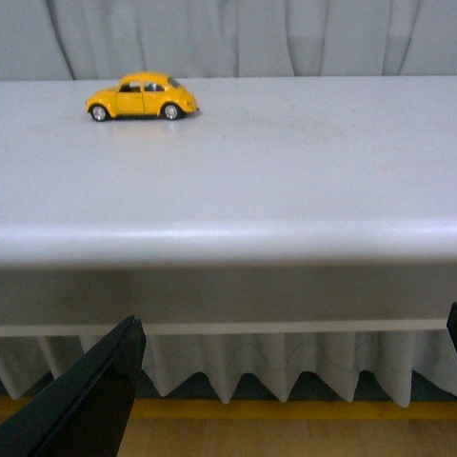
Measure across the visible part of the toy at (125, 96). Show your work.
True span ≈ 11.4 cm
Endpoints: (89, 97), (192, 95)
Apparent span = sqrt((192 - 89)^2 + (97 - 95)^2) = 103 px
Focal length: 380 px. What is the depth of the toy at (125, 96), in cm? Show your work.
Depth = focal length * true span / apparent span = 380 * 11.4 / 103 = 42.1 cm
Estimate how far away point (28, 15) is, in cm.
55.5
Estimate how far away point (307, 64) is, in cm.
59.2
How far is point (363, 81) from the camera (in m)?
0.576
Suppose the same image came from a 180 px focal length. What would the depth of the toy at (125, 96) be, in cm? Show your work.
Depth = focal length * true span / apparent span = 180 * 11.4 / 103 = 19.9 cm
